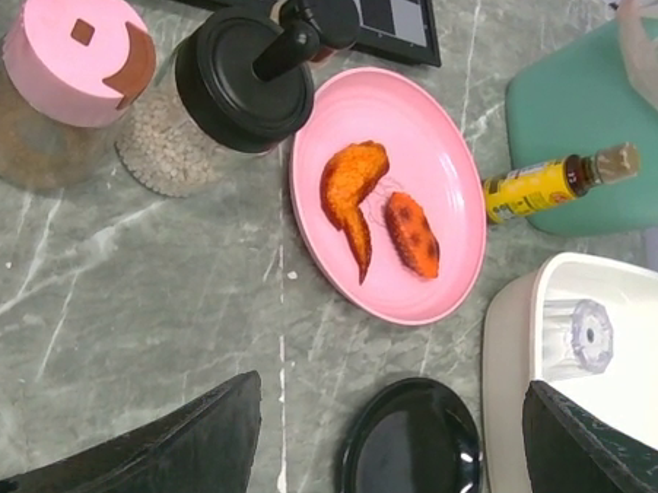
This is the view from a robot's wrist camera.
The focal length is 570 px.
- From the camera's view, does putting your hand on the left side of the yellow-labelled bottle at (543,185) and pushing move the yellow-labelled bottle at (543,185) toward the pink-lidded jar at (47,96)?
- no
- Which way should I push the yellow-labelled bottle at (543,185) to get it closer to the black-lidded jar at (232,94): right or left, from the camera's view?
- left
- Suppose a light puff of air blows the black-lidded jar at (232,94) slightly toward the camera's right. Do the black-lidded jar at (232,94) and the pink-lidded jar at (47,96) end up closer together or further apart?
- further apart
